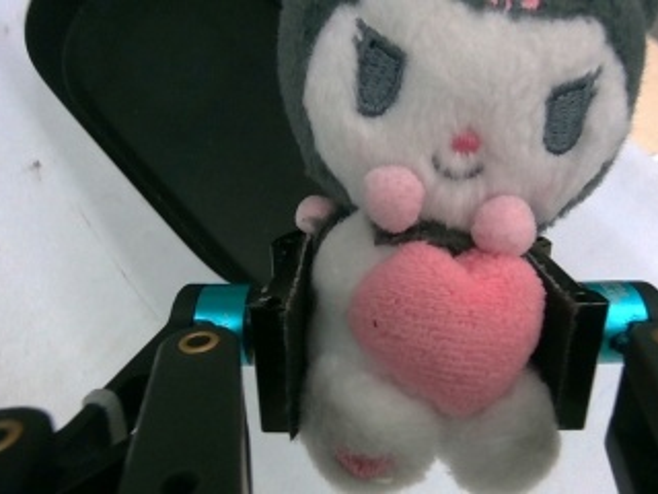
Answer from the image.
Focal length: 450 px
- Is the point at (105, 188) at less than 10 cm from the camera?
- No
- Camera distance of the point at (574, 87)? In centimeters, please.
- 6.5 cm.
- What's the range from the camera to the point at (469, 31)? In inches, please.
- Roughly 2.5 in from the viewpoint.
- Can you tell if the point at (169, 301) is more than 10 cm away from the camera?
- Yes
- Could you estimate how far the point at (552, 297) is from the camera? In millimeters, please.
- I'd estimate 78 mm.
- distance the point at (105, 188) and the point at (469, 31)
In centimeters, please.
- Roughly 24.5 cm.
